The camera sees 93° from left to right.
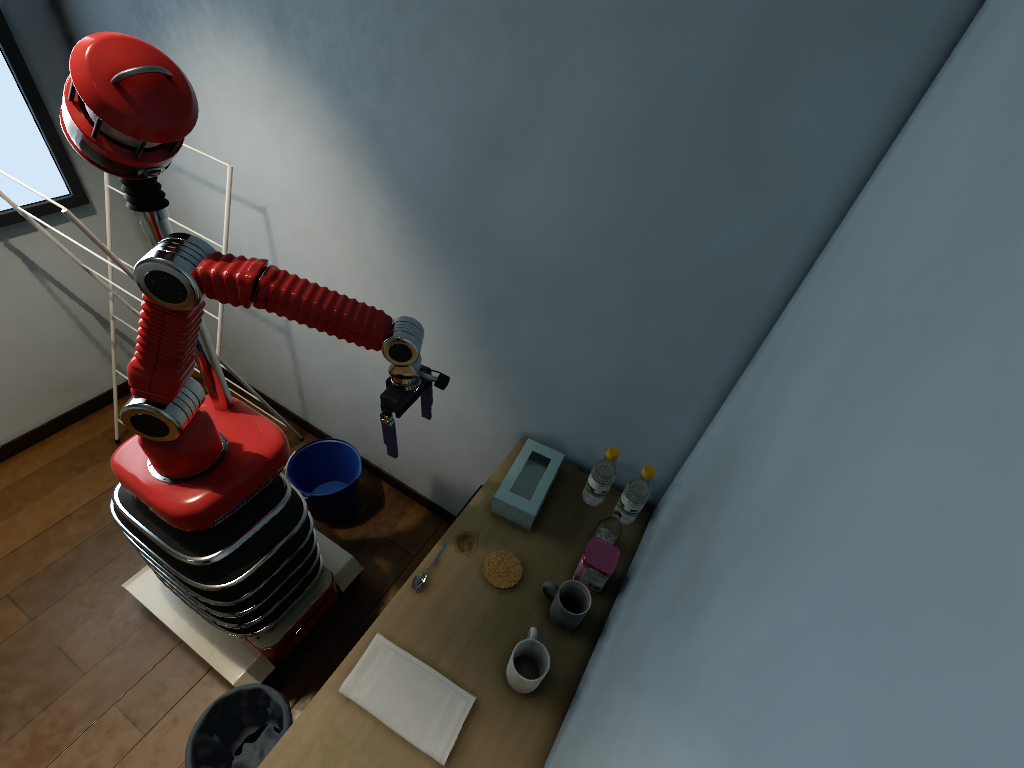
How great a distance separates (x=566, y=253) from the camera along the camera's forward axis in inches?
43.57

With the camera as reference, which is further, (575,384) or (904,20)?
(575,384)

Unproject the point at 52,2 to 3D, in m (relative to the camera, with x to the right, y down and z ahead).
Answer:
(-1.471, -1.221, 1.555)

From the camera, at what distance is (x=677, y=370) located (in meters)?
1.13

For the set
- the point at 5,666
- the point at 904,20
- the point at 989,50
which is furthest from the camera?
the point at 5,666

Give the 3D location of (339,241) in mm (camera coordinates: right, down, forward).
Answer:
(-527, -435, 1485)

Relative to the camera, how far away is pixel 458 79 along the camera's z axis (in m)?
1.01

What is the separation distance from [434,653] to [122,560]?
4.900 feet

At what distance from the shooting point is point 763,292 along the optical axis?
93.4 centimetres

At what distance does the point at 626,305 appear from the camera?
1101 millimetres

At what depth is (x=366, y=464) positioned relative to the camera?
2.22 metres

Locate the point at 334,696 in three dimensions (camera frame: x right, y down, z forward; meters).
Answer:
(-0.356, 0.627, 0.974)

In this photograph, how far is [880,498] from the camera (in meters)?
0.26

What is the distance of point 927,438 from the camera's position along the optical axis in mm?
242

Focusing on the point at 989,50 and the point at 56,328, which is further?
the point at 56,328

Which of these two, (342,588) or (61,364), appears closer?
(342,588)

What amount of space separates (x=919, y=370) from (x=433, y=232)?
1152 millimetres

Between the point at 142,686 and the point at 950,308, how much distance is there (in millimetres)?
2168

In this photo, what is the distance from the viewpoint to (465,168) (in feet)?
3.67

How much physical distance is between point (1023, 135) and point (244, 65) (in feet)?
5.20

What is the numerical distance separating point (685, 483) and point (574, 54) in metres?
0.86

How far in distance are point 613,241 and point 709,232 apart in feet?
0.64

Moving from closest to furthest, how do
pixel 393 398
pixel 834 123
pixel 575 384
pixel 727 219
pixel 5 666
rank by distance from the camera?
pixel 834 123 < pixel 727 219 < pixel 393 398 < pixel 575 384 < pixel 5 666
